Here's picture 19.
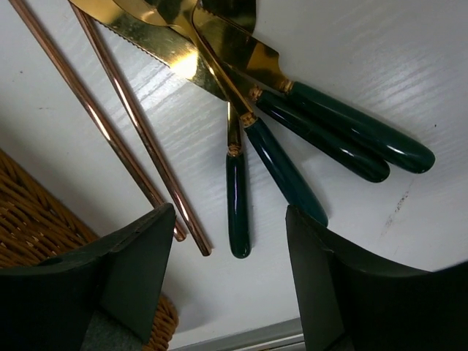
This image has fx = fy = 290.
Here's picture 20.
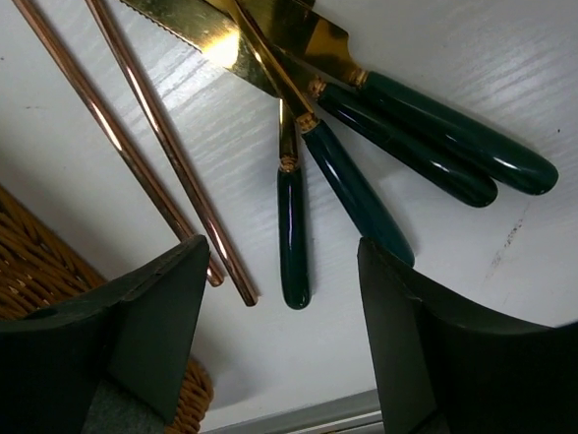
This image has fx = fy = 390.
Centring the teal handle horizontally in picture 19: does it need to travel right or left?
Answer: left
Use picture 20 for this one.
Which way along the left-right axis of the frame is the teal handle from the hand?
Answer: right
